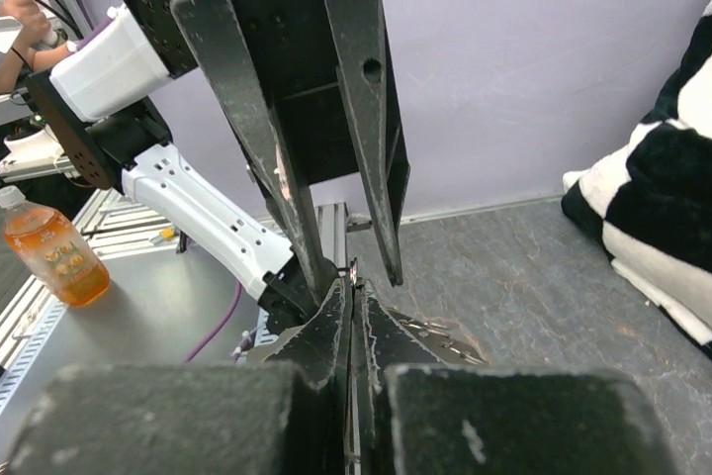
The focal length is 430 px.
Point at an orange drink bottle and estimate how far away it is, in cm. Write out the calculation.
Location: (50, 252)
Edge pixels: (2, 189), (94, 300)
Apparent size = √((94 - 2)² + (300 - 189)²) = 144 px
True size ≈ 20.6 cm
Depth = focal length × true size / apparent size = 430 × 20.6 / 144 = 61.5 cm
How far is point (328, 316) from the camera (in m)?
0.108
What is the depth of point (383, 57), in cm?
16.0
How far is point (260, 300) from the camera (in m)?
0.459
